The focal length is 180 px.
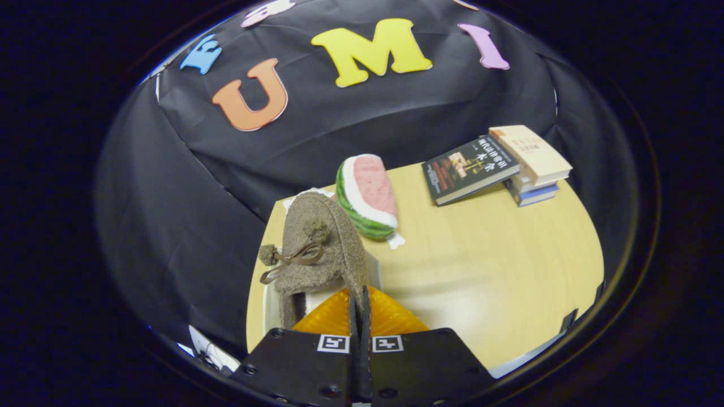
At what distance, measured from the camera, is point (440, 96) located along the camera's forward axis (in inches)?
20.24

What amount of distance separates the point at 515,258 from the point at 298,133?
83.7 centimetres

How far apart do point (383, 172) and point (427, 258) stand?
0.972ft

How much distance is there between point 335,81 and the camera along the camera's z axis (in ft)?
1.56

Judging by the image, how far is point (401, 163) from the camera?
756 mm

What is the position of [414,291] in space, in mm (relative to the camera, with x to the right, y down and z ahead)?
(104, 214, 348)

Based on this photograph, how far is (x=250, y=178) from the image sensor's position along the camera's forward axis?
29.62 inches

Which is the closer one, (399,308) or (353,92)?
(399,308)

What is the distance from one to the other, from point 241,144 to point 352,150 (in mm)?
505

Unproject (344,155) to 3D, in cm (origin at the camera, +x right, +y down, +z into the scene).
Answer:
(-9.2, -24.1, 71.6)

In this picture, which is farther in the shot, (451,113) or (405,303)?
(451,113)

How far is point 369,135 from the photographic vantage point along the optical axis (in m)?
0.65

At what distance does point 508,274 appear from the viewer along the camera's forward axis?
28.5cm

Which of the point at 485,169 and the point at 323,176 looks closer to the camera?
the point at 485,169

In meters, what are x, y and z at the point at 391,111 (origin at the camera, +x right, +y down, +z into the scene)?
(0.089, -0.398, 0.577)

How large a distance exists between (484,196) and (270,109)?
0.82m

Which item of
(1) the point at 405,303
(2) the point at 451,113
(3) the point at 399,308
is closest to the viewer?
(3) the point at 399,308

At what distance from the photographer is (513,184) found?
1.274ft

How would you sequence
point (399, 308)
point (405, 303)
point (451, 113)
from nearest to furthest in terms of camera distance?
point (399, 308)
point (405, 303)
point (451, 113)

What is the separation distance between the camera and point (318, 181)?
80.7cm

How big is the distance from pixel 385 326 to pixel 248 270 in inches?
39.10

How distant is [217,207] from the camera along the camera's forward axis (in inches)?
26.23

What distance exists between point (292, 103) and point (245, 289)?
1025 mm
